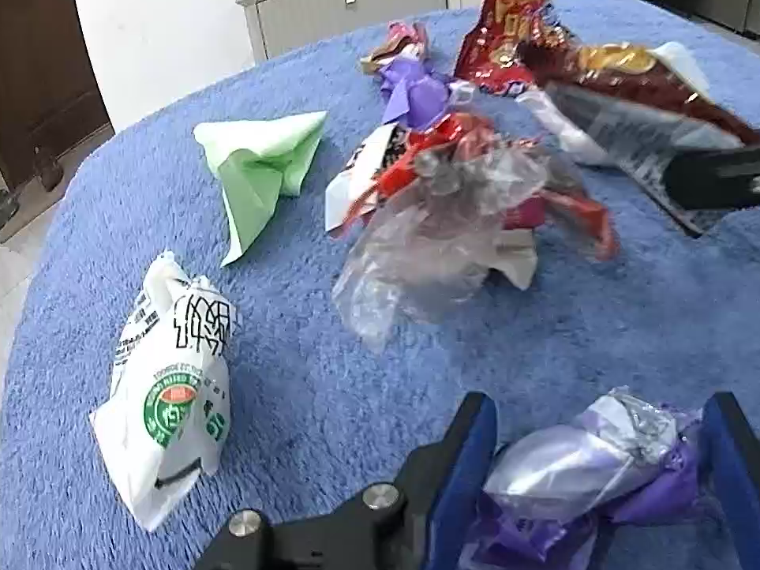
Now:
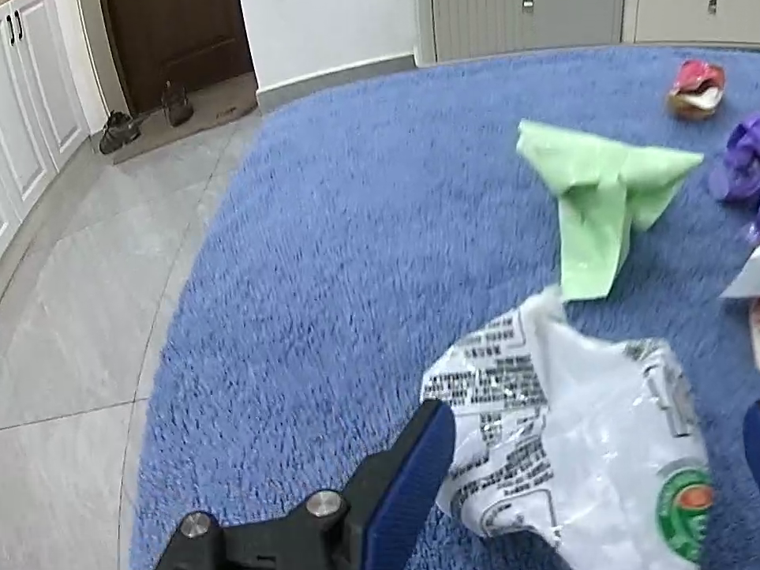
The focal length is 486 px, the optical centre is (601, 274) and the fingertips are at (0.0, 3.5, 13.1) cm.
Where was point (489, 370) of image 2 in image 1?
[143, 329]
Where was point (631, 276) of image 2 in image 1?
[281, 235]
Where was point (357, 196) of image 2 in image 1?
[120, 220]
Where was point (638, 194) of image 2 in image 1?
[282, 162]
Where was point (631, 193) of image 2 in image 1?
[267, 162]
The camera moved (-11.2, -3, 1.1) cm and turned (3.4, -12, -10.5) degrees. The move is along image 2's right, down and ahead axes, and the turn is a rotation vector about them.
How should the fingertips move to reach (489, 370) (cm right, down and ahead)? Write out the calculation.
In image 1: (143, 329)
Lens distortion: too large to triangulate
Estimated depth ≈ 14.4 cm
Right of the camera = (x − centre x) × depth ÷ focal length = (489 − 601) × 14.4 ÷ 486 = -3.3 cm
Down from the camera = (y − centre y) × depth ÷ focal length = (370 − 274) × 14.4 ÷ 486 = 2.8 cm
From the fingertips = (right, down, depth) − fingertips = (-3.3, 2.8, 14.4) − (0.0, 3.5, 13.1) = (-3.3, -0.7, 1.3) cm
Would closing now pinch that exact spot? maybe
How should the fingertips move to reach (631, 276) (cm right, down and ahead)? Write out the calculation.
In image 1: (281, 235)
Lens distortion: too large to triangulate
Estimated depth ≈ 20.1 cm
Right of the camera = (x − centre x) × depth ÷ focal length = (631 − 601) × 20.1 ÷ 486 = 1.2 cm
Down from the camera = (y − centre y) × depth ÷ focal length = (276 − 274) × 20.1 ÷ 486 = 0.1 cm
From the fingertips = (right, down, depth) − fingertips = (1.2, 0.1, 20.1) − (0.0, 3.5, 13.1) = (1.2, -3.4, 7.0) cm
Would closing now pinch that exact spot? no
